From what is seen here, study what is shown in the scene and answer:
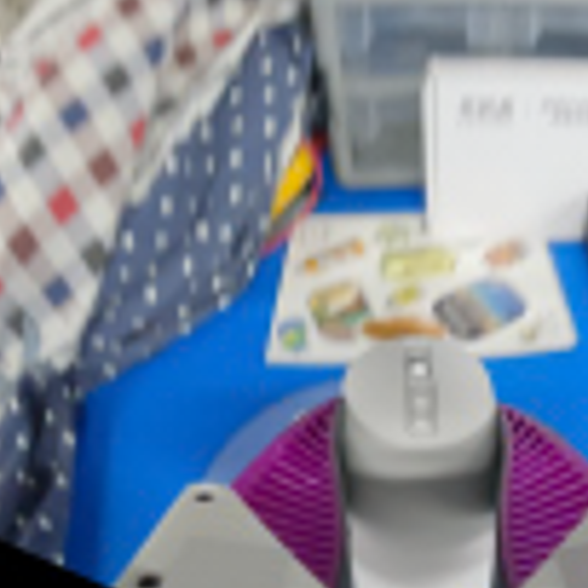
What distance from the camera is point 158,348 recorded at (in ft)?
1.218

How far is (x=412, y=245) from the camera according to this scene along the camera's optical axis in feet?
1.286

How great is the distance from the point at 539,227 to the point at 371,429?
298 mm

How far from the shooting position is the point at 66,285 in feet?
0.996

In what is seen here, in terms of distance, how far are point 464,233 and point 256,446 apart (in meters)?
0.223

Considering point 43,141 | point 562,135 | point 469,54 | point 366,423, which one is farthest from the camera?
point 469,54

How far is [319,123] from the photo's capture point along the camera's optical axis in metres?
0.432

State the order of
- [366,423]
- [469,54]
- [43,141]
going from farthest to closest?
[469,54] → [43,141] → [366,423]

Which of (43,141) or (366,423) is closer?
(366,423)

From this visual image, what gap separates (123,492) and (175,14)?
32.2cm

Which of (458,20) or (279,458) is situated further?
(458,20)

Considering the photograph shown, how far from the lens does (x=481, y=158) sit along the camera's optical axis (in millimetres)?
324

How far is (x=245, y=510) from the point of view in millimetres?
103

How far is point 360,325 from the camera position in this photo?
0.349 meters

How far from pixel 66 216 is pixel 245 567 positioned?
0.861ft

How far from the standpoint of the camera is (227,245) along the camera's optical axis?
345 millimetres

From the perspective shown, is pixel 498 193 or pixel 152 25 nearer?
pixel 152 25

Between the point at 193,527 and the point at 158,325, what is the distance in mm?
267

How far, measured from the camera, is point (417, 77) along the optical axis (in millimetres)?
352

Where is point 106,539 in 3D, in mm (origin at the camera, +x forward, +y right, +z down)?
(273, -126, 157)

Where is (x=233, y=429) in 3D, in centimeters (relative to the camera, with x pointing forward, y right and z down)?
(31.5, -4.1, 8.7)

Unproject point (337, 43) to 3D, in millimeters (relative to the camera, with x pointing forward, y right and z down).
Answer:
(346, 27, -187)

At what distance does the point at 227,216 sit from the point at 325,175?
16.6 cm
